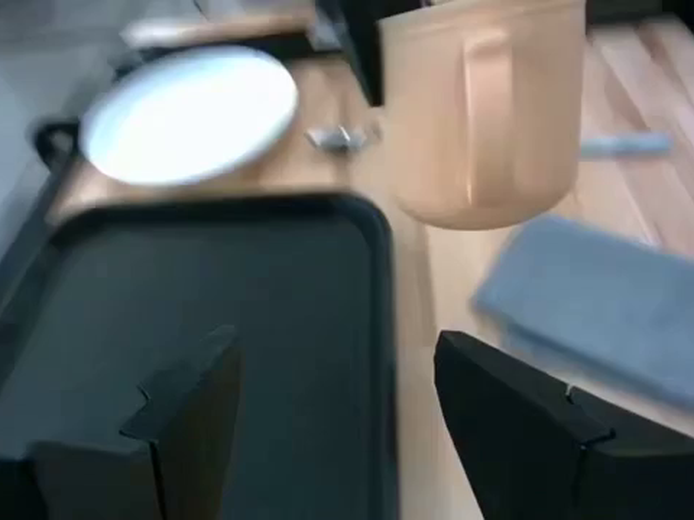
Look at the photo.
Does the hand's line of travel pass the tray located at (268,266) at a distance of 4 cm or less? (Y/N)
N

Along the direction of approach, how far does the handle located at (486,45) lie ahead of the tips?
Around 7.4 cm

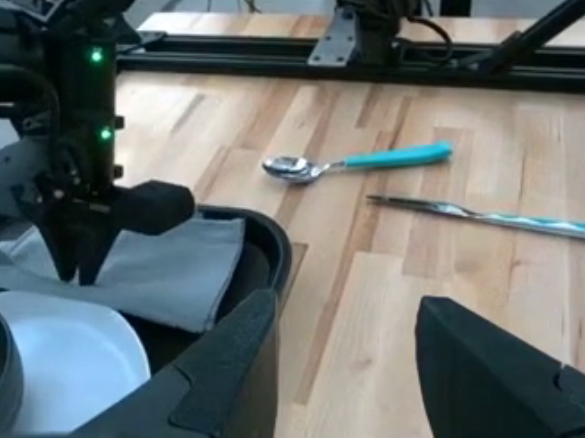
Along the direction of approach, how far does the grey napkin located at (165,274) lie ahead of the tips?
Around 35.6 cm

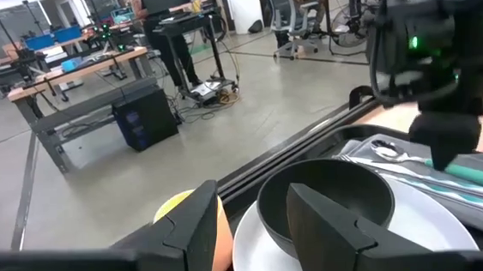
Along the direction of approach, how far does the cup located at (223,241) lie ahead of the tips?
Around 17.4 cm

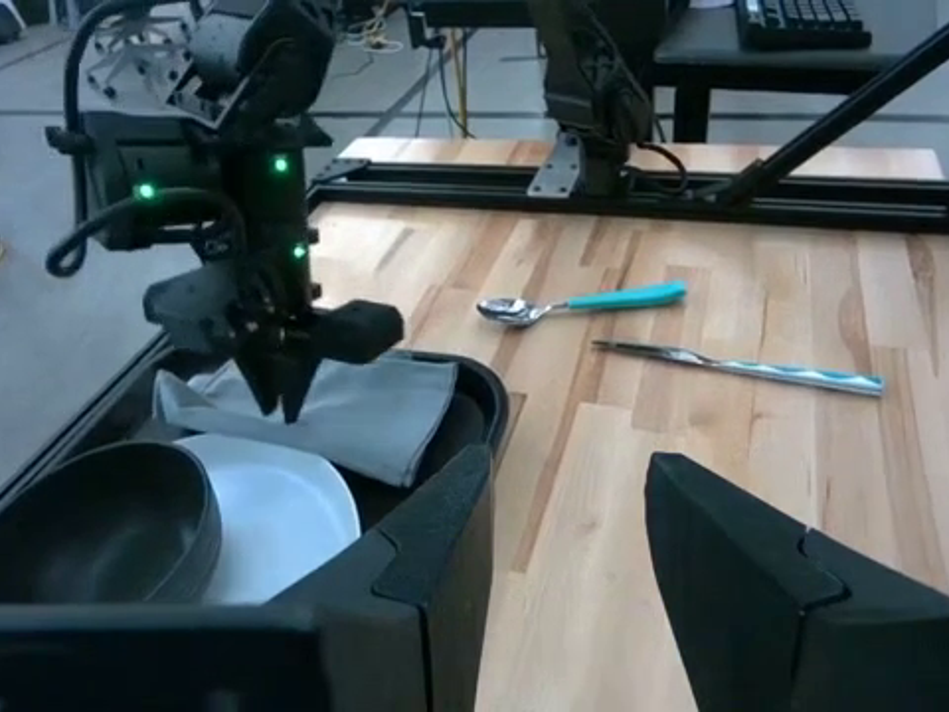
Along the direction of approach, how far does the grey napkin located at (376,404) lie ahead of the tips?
Around 37.9 cm

